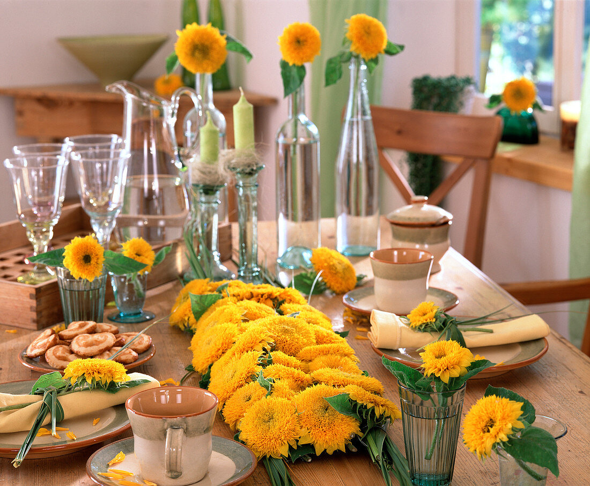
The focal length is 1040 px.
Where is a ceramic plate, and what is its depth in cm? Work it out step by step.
Pixel: (488, 351)
Edge pixels: (373, 350), (546, 351)
Size in pixels = √((546 - 373)² + (351 - 350)²) = 173 px
Actual size ≈ 20.4 cm
Distance from the camera = focal length · actual size / size in pixels = 1040 · 20.4 / 173 = 122.6 cm
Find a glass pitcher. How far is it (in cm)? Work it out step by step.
Pixel: (152, 165)
Edge pixels: (148, 91), (155, 243)
Size in pixels = √((155 - 148)² + (243 - 91)²) = 152 px
Actual size ≈ 23.4 cm
Distance from the camera = focal length · actual size / size in pixels = 1040 · 23.4 / 152 = 160.1 cm
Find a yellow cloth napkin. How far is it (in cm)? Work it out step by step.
Pixel: (411, 338)
Edge pixels: (368, 335), (548, 331)
Size in pixels = √((548 - 368)² + (335 - 331)²) = 180 px
Actual size ≈ 21.4 cm
Distance from the camera = focal length · actual size / size in pixels = 1040 · 21.4 / 180 = 123.6 cm
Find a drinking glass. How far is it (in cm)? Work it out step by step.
Pixel: (38, 202)
Edge pixels: (38, 154), (38, 283)
Size in pixels = 283 - 154 = 129 px
Actual size ≈ 18.2 cm
Distance from the camera = focal length · actual size / size in pixels = 1040 · 18.2 / 129 = 146.7 cm
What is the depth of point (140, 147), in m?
1.602
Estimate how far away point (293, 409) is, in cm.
103.4
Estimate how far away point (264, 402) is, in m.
1.037
